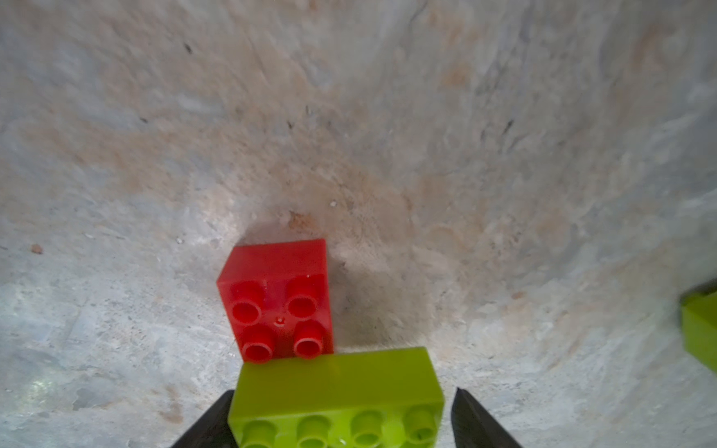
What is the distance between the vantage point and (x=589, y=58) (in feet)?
0.279

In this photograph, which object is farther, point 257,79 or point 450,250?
point 450,250

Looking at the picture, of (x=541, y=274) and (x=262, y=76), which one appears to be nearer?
(x=262, y=76)

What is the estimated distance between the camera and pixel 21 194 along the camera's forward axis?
7.9 centimetres

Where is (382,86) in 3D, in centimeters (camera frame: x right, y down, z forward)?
(0.7, -3.6, 8.1)

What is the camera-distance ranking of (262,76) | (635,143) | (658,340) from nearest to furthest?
1. (262,76)
2. (635,143)
3. (658,340)

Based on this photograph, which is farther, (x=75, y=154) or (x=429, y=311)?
(x=429, y=311)

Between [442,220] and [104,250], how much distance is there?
0.384 feet

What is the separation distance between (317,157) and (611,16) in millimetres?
86

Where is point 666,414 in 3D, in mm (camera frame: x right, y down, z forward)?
(189, 109, 173)

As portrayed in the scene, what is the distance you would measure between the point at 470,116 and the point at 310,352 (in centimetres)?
8.4

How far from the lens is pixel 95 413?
0.398 feet

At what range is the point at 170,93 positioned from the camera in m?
0.074

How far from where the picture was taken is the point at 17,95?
0.232 feet

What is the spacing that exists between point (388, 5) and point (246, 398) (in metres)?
0.108

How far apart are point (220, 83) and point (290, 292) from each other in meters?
0.057

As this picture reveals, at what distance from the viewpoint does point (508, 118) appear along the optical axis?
8.8cm

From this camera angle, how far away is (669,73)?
0.292ft

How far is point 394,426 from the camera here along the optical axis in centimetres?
8.1

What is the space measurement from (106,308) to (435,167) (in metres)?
0.130

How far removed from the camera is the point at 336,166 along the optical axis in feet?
0.286

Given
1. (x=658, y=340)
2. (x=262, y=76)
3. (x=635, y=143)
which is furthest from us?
(x=658, y=340)

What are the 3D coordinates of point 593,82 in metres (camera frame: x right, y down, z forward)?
(0.068, -0.038, 0.087)
